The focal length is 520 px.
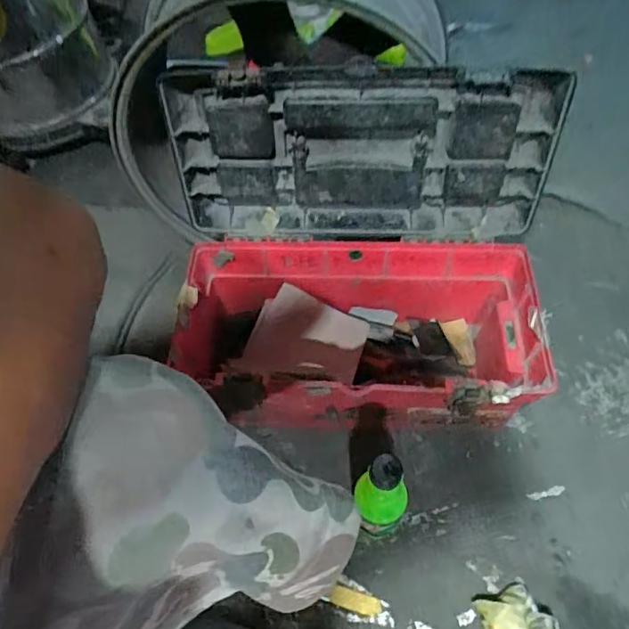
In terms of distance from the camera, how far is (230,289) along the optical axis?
731 millimetres

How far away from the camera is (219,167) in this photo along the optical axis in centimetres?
62.3

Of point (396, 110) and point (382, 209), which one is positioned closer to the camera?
point (396, 110)

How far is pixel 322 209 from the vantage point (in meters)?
0.657

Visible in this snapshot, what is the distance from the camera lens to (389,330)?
0.753 metres

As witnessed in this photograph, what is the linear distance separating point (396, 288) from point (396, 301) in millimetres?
30

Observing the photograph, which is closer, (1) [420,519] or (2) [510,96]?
(2) [510,96]

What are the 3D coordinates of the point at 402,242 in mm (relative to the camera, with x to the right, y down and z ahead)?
(110, -90, 649)

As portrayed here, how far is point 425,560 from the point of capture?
2.005 feet

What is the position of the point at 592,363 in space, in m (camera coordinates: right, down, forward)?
(0.393, 0.069, 0.733)

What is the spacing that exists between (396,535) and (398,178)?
426mm

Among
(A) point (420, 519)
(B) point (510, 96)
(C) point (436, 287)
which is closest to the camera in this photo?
(B) point (510, 96)

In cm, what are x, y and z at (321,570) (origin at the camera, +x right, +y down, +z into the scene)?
(0.3, 10.9, 22.0)

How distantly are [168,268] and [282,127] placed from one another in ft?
1.248

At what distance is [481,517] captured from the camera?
0.635m

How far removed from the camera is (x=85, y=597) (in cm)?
18.0

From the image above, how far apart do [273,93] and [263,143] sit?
0.215ft

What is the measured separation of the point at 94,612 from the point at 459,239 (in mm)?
560

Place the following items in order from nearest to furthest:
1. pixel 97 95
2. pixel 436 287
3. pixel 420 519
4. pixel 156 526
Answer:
pixel 156 526 → pixel 420 519 → pixel 436 287 → pixel 97 95

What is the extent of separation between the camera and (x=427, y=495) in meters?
0.651

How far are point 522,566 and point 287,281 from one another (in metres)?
0.454

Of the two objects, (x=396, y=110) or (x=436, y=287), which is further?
(x=436, y=287)

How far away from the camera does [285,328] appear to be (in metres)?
0.724
